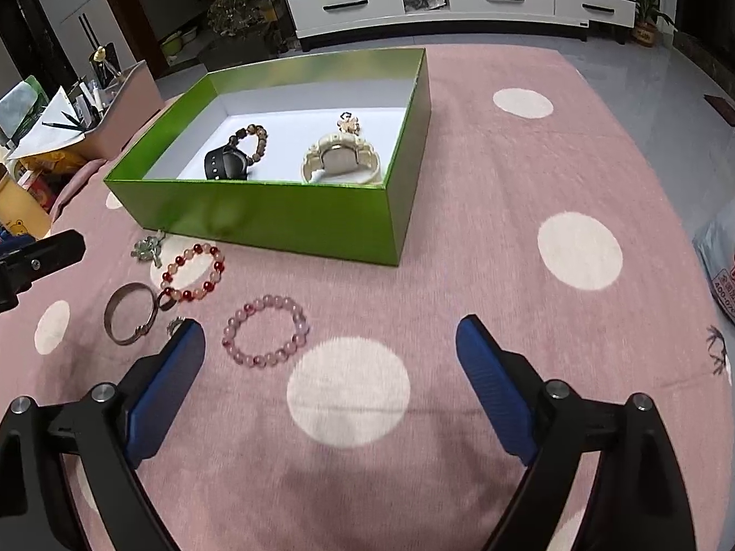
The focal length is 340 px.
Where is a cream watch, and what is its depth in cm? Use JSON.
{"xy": [336, 154], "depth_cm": 27.9}
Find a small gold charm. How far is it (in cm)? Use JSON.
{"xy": [348, 117], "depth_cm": 33.0}
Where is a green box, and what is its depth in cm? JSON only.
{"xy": [348, 221], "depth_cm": 20.5}
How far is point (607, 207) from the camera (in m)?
0.211
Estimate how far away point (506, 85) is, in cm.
35.0
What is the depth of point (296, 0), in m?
1.492
